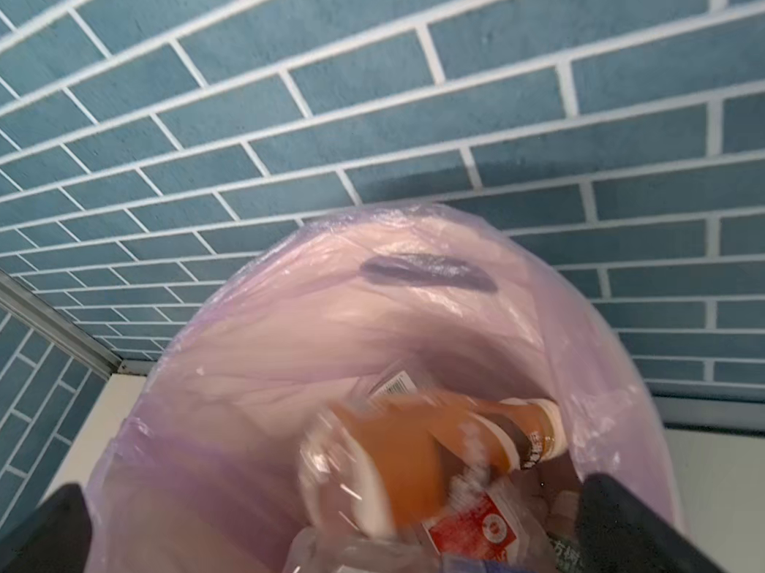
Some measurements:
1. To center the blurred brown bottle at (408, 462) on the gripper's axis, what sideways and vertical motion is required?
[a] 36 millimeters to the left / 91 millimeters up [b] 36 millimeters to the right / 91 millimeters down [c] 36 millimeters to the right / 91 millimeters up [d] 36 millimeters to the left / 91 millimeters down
[b] 36 millimeters to the right / 91 millimeters down
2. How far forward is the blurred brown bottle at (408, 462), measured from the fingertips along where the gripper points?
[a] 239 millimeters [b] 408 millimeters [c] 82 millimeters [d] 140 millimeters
[c] 82 millimeters
